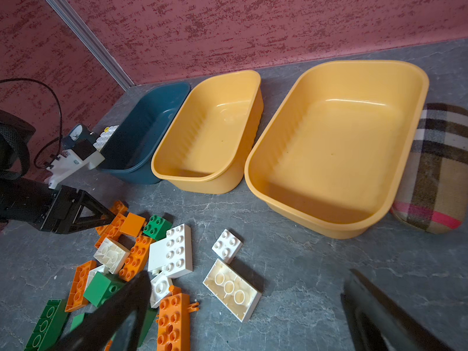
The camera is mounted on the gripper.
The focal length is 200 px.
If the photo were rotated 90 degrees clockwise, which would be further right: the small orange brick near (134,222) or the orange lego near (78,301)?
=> the small orange brick
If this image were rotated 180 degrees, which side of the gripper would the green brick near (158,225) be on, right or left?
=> right
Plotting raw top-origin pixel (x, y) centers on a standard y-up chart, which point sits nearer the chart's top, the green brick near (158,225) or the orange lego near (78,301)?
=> the orange lego
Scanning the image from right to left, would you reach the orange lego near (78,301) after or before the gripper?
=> after
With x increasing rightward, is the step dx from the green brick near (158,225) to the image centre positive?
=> yes
